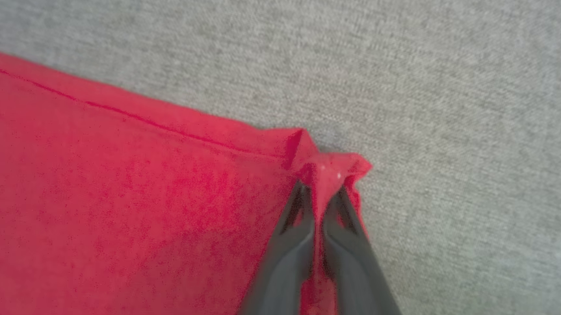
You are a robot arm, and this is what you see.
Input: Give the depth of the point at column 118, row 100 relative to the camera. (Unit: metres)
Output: ~0.100 m.
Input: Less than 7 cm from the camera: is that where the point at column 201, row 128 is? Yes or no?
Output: No.
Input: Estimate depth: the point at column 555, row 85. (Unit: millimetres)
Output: ~91 mm.
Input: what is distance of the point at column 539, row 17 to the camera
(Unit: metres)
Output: ~0.092 m.
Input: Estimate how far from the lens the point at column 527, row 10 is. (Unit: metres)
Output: ~0.093 m.
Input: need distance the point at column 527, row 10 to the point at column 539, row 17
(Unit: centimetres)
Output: ~0.5 cm.
